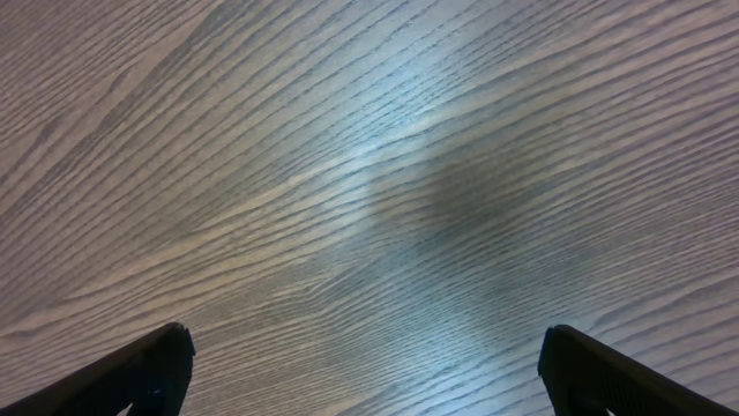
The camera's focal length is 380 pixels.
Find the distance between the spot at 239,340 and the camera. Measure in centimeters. 28.3
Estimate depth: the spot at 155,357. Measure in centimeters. 7.9
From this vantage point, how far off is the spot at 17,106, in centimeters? 27.8
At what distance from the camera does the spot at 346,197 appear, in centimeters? 24.9
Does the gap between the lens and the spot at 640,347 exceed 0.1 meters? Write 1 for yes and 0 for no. 1
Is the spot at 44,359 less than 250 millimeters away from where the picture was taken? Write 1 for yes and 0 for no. 0
